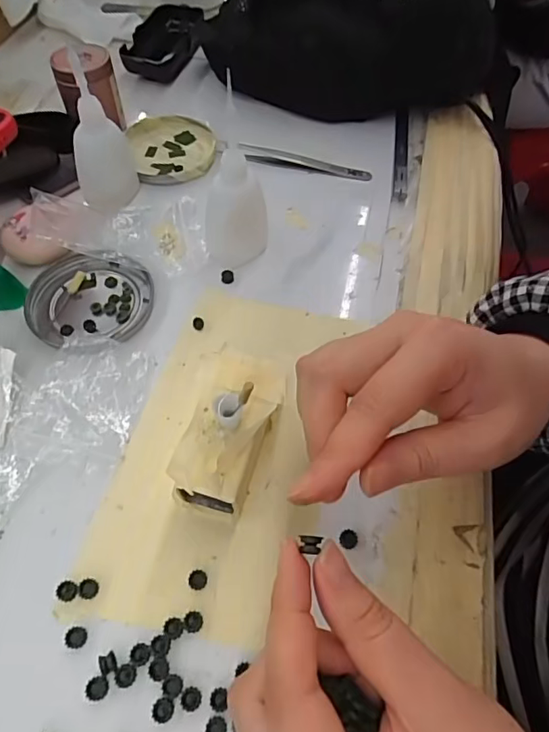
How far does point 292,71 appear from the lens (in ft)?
1.427

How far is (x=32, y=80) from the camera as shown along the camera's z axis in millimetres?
477

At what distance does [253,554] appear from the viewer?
260 millimetres

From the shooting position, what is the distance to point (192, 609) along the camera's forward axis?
24.6cm

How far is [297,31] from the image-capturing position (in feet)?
1.316

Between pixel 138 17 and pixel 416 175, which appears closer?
pixel 416 175

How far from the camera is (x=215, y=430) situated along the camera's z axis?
0.258 metres

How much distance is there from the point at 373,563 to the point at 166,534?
0.343 feet

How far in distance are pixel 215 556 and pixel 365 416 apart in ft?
0.398

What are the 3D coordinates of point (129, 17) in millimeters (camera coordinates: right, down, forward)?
(-151, -363, 514)

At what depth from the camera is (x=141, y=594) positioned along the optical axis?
0.819 feet

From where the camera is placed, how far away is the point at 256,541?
26.3cm

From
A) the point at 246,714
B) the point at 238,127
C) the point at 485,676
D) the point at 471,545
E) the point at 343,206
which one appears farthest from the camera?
the point at 238,127

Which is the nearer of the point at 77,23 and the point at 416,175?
the point at 416,175

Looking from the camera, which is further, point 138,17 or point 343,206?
point 138,17

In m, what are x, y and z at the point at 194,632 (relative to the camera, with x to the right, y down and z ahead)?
(-0.036, 0.121, 0.242)

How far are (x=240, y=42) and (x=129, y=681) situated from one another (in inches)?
17.50

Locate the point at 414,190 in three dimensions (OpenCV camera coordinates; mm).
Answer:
(112, -141, 402)

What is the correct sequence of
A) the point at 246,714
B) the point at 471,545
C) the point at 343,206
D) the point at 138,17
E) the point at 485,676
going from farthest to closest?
the point at 138,17, the point at 343,206, the point at 471,545, the point at 485,676, the point at 246,714

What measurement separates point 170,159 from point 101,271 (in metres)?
0.131

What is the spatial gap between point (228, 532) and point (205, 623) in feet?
0.136

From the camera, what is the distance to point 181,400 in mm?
303

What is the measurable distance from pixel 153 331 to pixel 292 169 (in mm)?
188
